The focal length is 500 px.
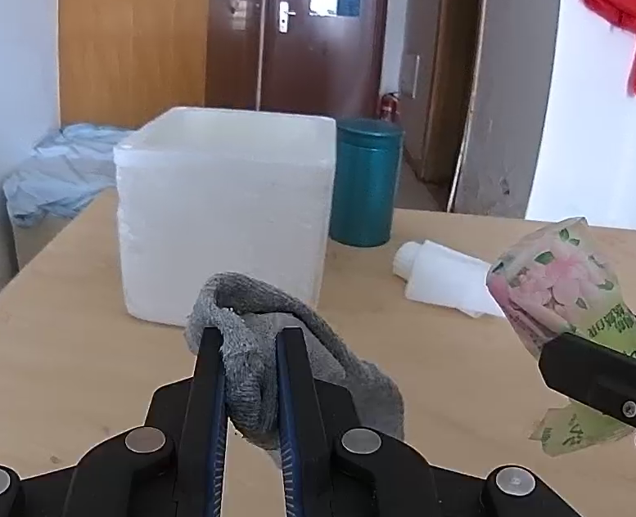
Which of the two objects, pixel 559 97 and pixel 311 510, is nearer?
pixel 311 510

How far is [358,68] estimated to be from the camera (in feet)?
13.34

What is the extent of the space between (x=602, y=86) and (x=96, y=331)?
1.93m

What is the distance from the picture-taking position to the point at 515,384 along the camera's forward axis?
40.7 cm

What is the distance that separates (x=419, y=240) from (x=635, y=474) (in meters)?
0.42

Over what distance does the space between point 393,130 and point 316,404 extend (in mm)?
543

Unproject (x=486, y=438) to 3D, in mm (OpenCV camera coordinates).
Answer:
(129, 135, 348)

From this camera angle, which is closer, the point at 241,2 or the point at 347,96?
the point at 241,2

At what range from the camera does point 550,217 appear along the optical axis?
1.89 m

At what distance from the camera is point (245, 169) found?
36.5cm

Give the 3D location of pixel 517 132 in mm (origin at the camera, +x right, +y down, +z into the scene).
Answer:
(843, -502, 1939)

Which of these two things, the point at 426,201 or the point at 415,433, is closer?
the point at 415,433

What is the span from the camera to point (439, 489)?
0.07 meters

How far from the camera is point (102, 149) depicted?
5.173ft

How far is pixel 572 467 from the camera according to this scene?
32.0 centimetres

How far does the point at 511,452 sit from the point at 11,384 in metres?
0.38

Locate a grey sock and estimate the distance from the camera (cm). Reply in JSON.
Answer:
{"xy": [254, 369], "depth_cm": 11.5}

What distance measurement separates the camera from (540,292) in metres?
0.16
